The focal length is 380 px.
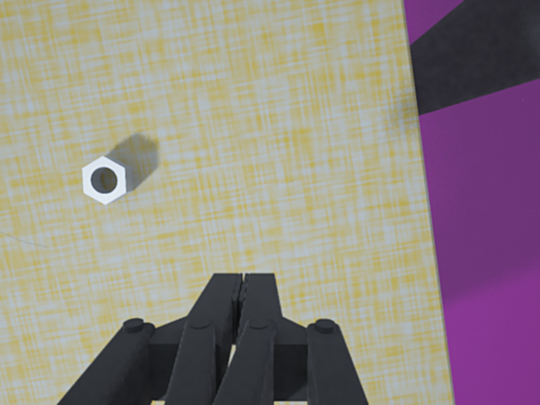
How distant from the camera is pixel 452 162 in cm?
102.0

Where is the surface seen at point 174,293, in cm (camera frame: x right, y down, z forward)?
(-4.8, 4.5, 18.9)

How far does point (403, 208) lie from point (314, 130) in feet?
0.191

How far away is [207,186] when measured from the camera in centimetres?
18.3

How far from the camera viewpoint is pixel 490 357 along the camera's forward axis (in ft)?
3.540

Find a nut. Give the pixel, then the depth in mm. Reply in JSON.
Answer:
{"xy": [96, 186], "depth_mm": 177}

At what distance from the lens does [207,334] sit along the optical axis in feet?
0.264

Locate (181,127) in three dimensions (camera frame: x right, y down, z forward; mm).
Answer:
(-42, -36, 180)

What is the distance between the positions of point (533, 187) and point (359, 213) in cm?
108.0

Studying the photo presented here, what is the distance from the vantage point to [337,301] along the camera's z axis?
0.622ft

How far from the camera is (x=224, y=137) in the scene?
0.181m

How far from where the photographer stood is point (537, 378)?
3.564 ft

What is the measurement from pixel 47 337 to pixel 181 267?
7.8 cm

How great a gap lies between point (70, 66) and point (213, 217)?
0.097 meters

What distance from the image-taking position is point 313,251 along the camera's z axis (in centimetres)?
18.7
